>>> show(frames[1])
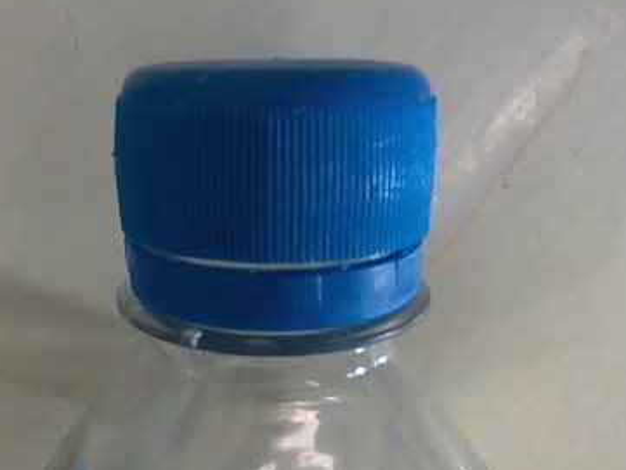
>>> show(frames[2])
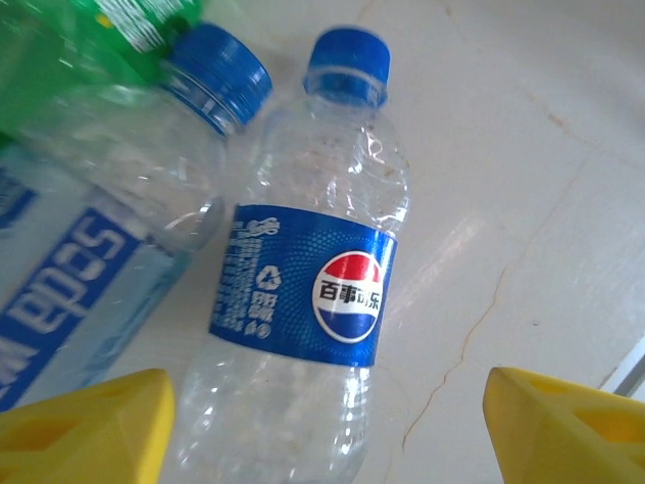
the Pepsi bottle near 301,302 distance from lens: 110mm
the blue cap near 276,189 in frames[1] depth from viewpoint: 65mm
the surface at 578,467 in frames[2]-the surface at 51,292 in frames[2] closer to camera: the surface at 578,467 in frames[2]
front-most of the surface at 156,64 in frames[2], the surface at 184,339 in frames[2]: the surface at 156,64 in frames[2]
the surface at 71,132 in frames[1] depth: 89mm
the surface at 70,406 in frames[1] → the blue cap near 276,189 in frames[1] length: 57mm
